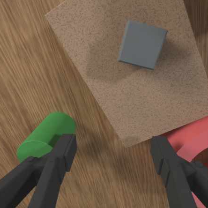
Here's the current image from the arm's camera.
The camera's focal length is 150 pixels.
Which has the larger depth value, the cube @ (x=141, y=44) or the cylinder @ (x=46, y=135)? The cylinder.
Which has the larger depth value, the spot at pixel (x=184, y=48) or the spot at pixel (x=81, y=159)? The spot at pixel (x=81, y=159).
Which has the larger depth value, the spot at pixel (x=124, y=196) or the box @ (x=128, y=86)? The spot at pixel (x=124, y=196).
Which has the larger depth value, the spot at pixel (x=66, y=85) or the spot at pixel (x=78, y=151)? The spot at pixel (x=78, y=151).
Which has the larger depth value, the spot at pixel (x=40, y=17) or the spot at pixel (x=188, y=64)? The spot at pixel (x=40, y=17).
